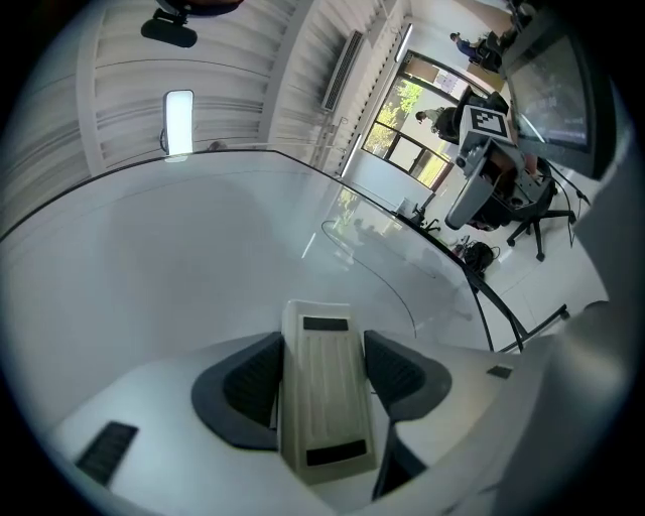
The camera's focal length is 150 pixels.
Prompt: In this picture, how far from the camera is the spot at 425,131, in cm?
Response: 338.2

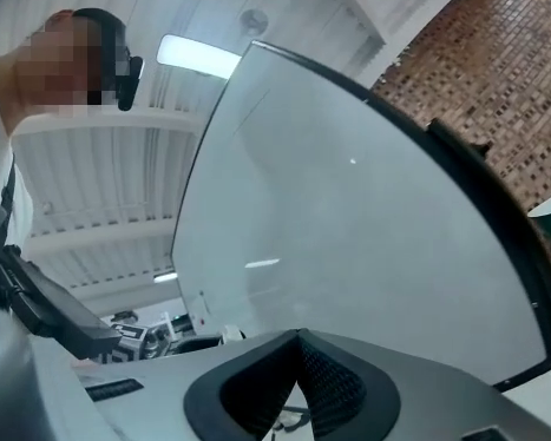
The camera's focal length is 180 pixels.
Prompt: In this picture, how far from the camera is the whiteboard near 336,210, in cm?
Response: 25.3

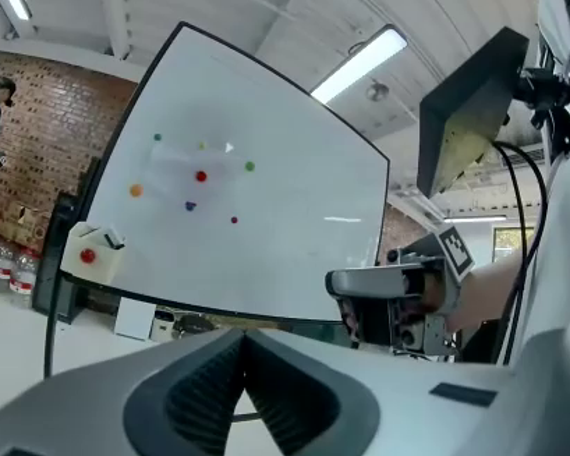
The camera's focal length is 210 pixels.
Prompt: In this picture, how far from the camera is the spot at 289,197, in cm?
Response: 78.9

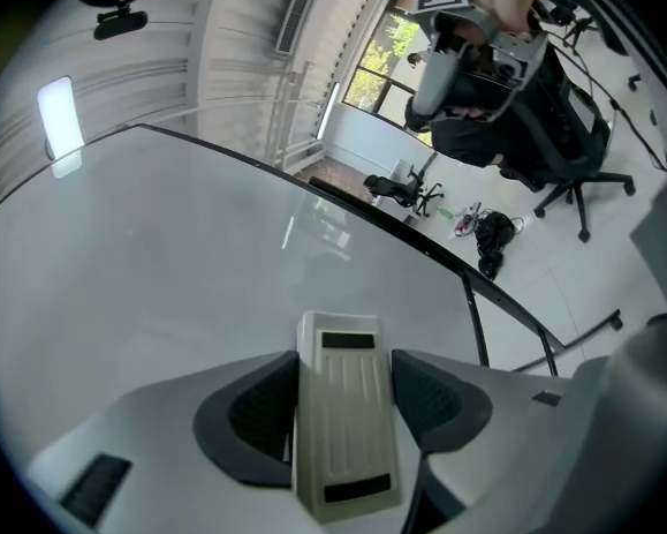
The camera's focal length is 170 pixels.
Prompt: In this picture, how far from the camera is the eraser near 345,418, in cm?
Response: 7.1

